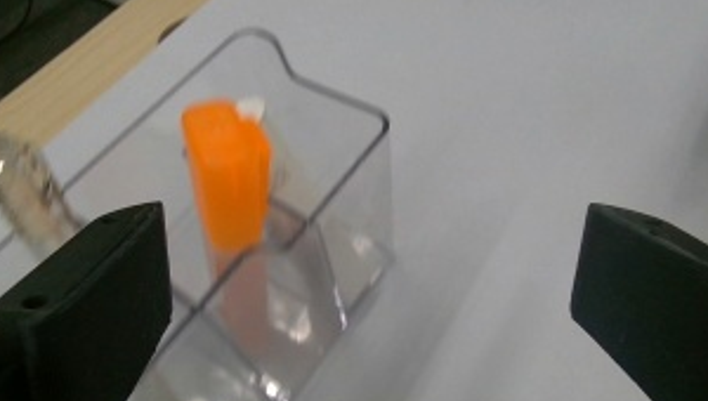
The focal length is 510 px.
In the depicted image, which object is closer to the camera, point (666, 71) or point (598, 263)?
point (598, 263)

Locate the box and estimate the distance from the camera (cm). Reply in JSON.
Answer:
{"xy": [331, 100], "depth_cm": 17.6}

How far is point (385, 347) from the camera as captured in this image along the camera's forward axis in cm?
21.2

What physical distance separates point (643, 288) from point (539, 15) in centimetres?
27.7

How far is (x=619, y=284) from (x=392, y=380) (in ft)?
0.429

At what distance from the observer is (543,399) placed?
0.634ft

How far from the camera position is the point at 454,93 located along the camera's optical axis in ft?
0.959

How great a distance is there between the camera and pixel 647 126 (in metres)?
0.265

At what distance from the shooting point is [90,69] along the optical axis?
14.76 inches

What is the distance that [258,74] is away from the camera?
0.608 ft

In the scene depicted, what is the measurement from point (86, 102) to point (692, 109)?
37.1 cm

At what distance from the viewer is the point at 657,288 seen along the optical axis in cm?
8.2

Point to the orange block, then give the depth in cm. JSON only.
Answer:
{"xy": [227, 185], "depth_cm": 13.5}

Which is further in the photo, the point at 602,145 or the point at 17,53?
the point at 17,53

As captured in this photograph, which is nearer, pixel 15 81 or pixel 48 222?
pixel 48 222

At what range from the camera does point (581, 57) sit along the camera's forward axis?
298mm

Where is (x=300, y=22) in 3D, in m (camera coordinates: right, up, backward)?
(-0.035, 0.117, -0.342)

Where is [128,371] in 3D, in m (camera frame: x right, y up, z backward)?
(-0.037, -0.028, -0.082)

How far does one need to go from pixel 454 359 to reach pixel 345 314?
4.8cm
